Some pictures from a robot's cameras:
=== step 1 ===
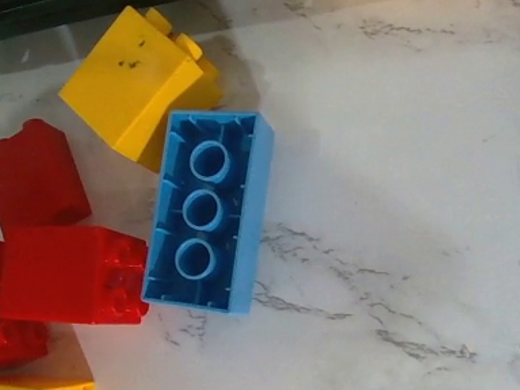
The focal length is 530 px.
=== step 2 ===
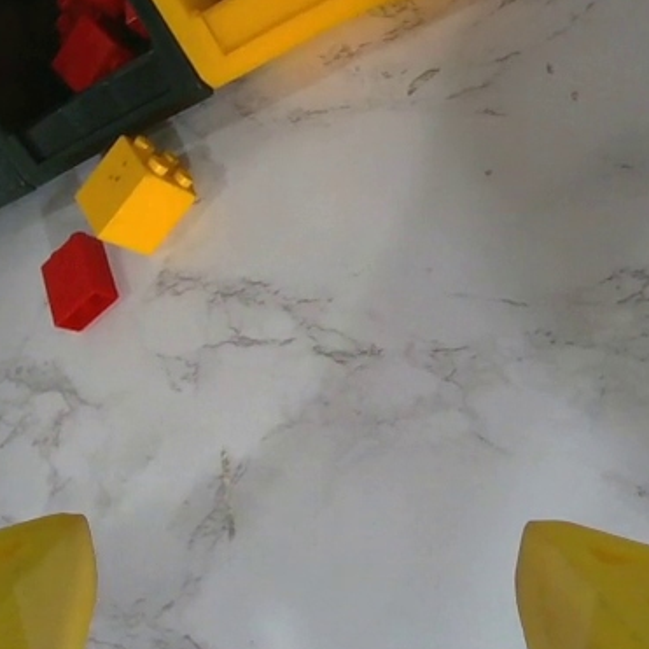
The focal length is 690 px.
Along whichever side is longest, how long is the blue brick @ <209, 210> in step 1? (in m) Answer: Estimated 0.063 m.
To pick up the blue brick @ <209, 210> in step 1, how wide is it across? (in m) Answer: I'd put it at 0.035 m.
